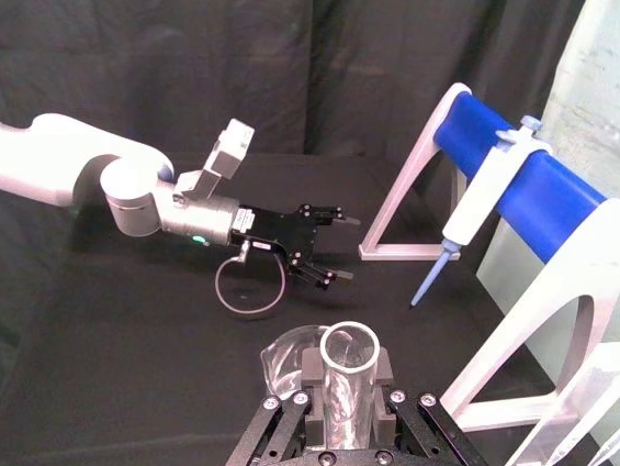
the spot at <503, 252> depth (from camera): 1018 mm.
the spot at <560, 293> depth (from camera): 343 mm.
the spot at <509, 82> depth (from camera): 843 mm.
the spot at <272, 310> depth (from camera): 564 mm.
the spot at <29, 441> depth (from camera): 399 mm.
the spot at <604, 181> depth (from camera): 753 mm.
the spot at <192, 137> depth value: 889 mm.
